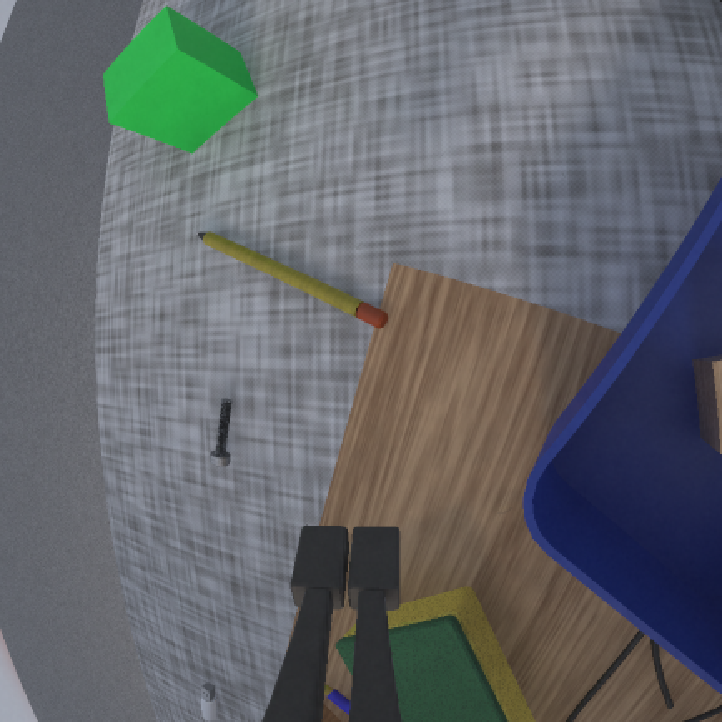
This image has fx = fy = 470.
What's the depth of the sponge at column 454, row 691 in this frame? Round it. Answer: 6 inches
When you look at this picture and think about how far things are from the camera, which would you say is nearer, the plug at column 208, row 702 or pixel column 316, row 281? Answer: pixel column 316, row 281
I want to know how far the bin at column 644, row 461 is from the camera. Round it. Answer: 6 inches
